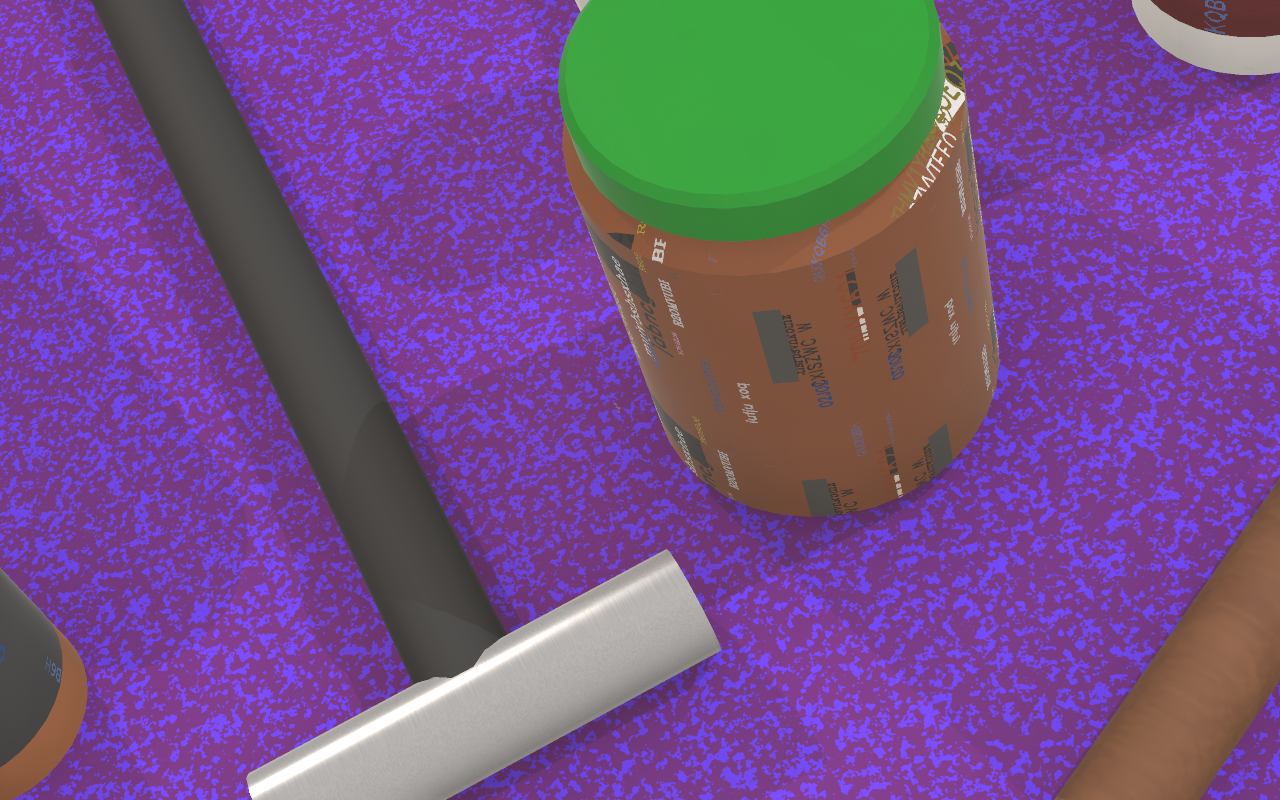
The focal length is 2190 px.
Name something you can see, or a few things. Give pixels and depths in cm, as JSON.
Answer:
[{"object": "jar", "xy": [788, 237], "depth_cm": 44.1}]

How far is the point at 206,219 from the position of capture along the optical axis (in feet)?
1.96

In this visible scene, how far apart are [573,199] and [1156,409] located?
0.17 meters

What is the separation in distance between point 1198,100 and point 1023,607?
156 millimetres

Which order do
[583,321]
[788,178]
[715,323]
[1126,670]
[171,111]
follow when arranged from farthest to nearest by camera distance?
[171,111] > [583,321] > [1126,670] > [715,323] > [788,178]

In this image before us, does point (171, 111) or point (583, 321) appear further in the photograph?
point (171, 111)

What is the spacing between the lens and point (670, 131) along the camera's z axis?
0.44m

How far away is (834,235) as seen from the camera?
441 mm

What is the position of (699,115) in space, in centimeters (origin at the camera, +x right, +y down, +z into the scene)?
(1.2, -5.8, 44.3)

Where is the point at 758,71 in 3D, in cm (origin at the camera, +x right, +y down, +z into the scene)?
(2.4, -6.7, 44.6)

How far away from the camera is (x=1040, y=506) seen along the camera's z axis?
522 millimetres

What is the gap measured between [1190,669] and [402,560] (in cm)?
18.3

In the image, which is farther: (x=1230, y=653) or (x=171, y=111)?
(x=171, y=111)

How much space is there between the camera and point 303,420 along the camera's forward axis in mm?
553

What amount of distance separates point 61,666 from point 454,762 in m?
0.11

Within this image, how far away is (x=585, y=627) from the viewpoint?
0.50 m

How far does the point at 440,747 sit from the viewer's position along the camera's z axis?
494 millimetres

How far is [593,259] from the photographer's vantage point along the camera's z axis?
23.24 inches
